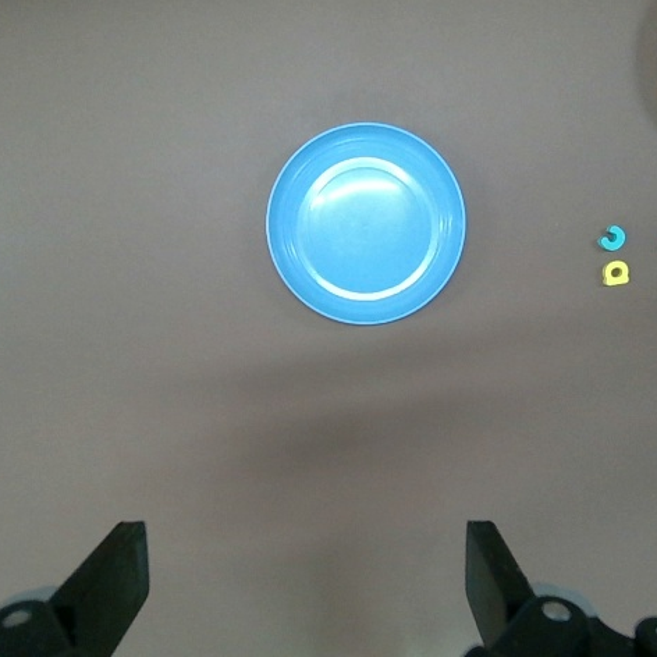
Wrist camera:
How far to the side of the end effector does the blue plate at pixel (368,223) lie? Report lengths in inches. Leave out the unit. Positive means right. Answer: 1.4
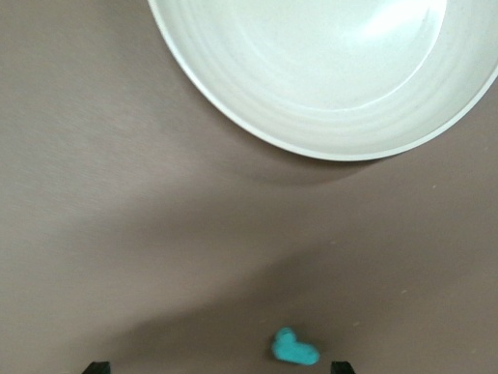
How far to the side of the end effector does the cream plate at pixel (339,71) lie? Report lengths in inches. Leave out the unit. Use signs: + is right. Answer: 2.4
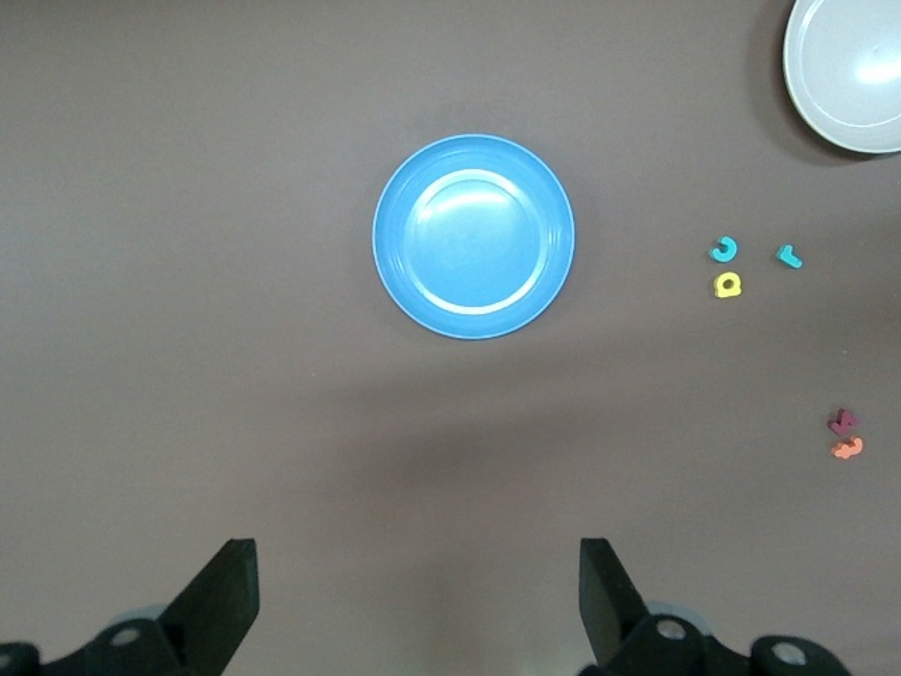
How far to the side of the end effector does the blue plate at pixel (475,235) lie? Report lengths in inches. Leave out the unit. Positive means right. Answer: 1.2
